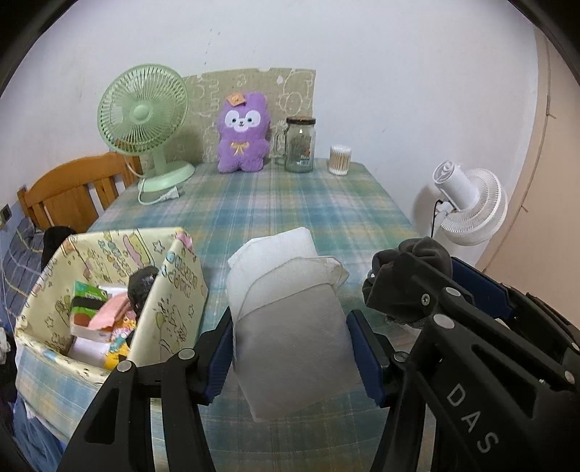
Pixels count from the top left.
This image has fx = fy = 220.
Tell me the distance between the camera and the purple plush toy located at (x=243, y=134). In cm, please.
Answer: In camera coordinates, the purple plush toy located at (x=243, y=134) has a depth of 48.5 centimeters.
Measure the cotton-swab tub located at (x=339, y=155) to the green desk fan located at (x=145, y=120), straight line. In cm, please.
Answer: Taking depth into account, the cotton-swab tub located at (x=339, y=155) and the green desk fan located at (x=145, y=120) are 46.8 centimeters apart.
Say the depth of the folded white cloth located at (x=290, y=320). In cm, please.
Answer: Seen from the camera, the folded white cloth located at (x=290, y=320) lies at a depth of 9.8 centimeters.
Tell me the distance from the viewpoint to the cotton-swab tub located at (x=339, y=155). In cm, please.
Answer: The range from the camera to the cotton-swab tub located at (x=339, y=155) is 51.8 centimeters.
How far off is the yellow cartoon-print fabric bin located at (x=108, y=291) from whoever took this picture? In cm, please.
Answer: The yellow cartoon-print fabric bin located at (x=108, y=291) lies at roughly 23.0 centimeters from the camera.
distance camera the white floor fan located at (x=468, y=203)
In cm, please.
Answer: The range from the camera to the white floor fan located at (x=468, y=203) is 52.8 centimeters.
What's the camera depth reading for the surface at (x=251, y=301)? In cm, please.
Answer: The depth of the surface at (x=251, y=301) is 10.0 centimeters.
Of the two, the green desk fan located at (x=145, y=120) and the surface at (x=369, y=122), which one is farther back?
Answer: As for the green desk fan located at (x=145, y=120) and the surface at (x=369, y=122), the farther away is the surface at (x=369, y=122).
